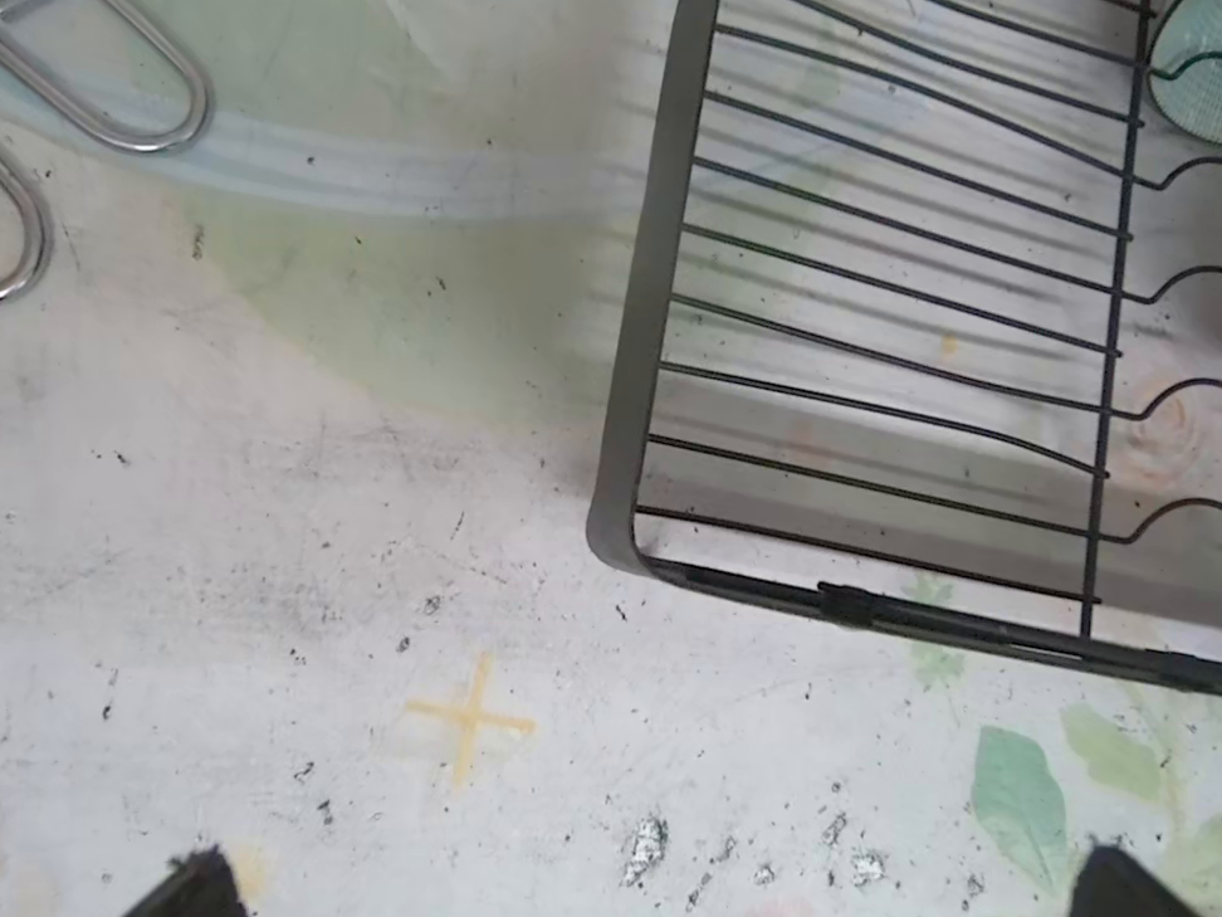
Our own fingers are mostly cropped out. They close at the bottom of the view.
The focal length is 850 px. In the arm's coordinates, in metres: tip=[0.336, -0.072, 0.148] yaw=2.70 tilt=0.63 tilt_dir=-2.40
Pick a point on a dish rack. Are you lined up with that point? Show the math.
Dish rack: pixel (956, 432)
Spot straight below the gripper: (513, 690)
Gap right in the image ≈ 0.137 m
Gap up in the image ≈ 0.068 m
Image right, in the arm's axes = (cos(yaw), sin(yaw)) = (cos(2.70), sin(2.70)) = (-0.904, 0.427)
Image up, in the arm's axes = (-sin(yaw), cos(yaw)) = (-0.427, -0.904)
Move = gap right · image right + gap up · image up = 0.137 · (-0.904, 0.427) + 0.068 · (-0.427, -0.904) = (-0.153, -0.003) m
Goal = tip + move = (0.336, -0.072) + (-0.153, -0.003) = (0.183, -0.075) m
Distance to move = √((-0.153)² + (-0.003)²) = 0.153 m
Lined up (within 0.02 m)? 0.153 ≥ 0.02, so no
